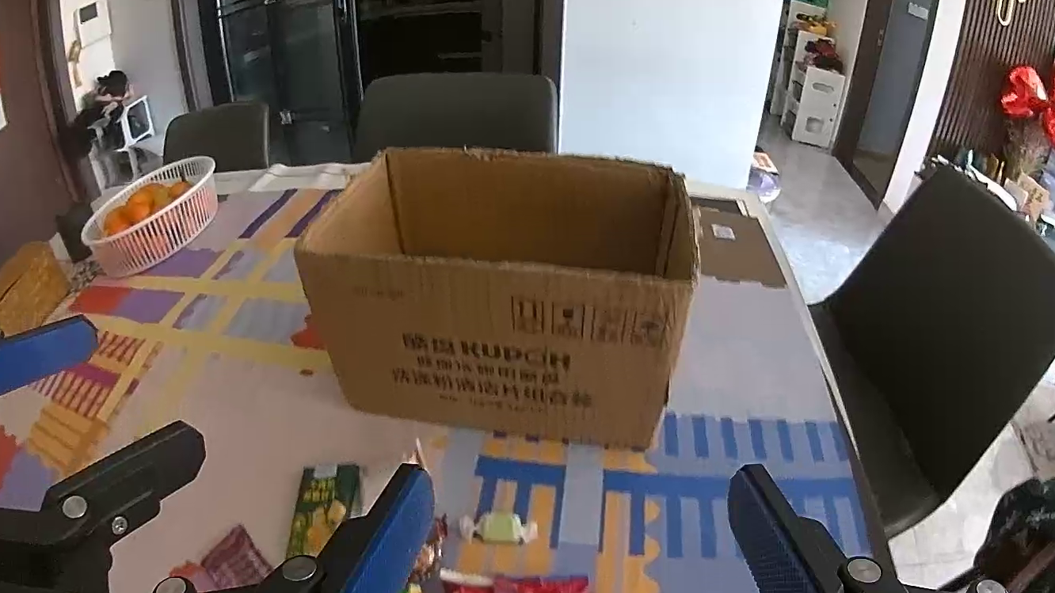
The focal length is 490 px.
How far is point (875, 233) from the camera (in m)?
2.250
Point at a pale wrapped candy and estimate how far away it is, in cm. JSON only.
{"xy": [500, 528], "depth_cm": 28.4}
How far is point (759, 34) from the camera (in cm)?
112.0
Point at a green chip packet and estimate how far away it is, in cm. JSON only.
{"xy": [326, 503], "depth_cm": 27.3}
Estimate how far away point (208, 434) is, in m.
0.317
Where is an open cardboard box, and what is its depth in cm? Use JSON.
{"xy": [503, 306], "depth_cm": 25.6}
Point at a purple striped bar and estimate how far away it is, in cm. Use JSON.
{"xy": [230, 556], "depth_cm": 24.3}
